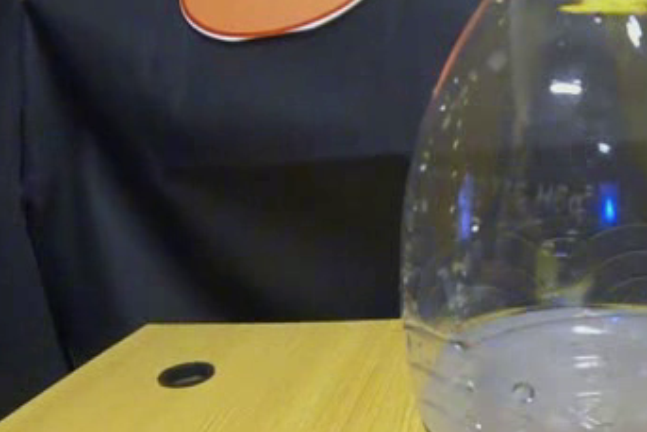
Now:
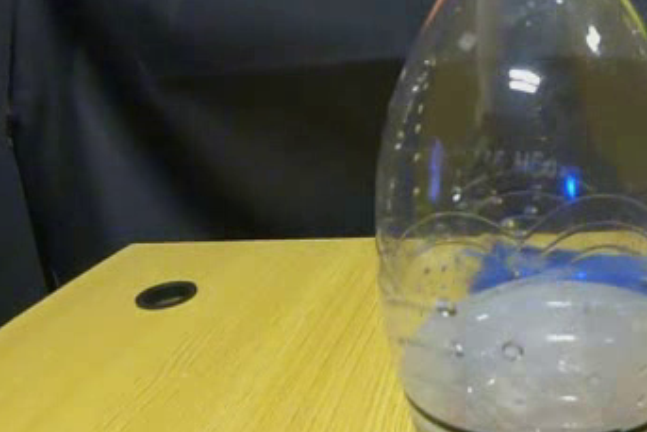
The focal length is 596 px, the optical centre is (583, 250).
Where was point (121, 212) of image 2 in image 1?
[135, 295]
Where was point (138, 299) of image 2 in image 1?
[159, 377]
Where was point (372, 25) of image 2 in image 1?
[366, 120]
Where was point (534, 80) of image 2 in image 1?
moved
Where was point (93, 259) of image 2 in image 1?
[111, 339]
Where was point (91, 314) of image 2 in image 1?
[114, 390]
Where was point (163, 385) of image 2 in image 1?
out of view
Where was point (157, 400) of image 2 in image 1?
out of view
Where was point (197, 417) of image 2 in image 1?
out of view
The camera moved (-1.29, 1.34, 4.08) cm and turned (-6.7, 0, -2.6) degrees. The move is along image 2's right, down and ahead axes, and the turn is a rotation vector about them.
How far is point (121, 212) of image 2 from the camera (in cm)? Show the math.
In image 1: (135, 295)
Lens distortion: too large to triangulate
Estimated depth ~ 51.4 cm
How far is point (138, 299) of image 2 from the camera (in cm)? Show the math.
In image 1: (159, 377)
Lens distortion: too large to triangulate
Estimated depth ~ 37.6 cm
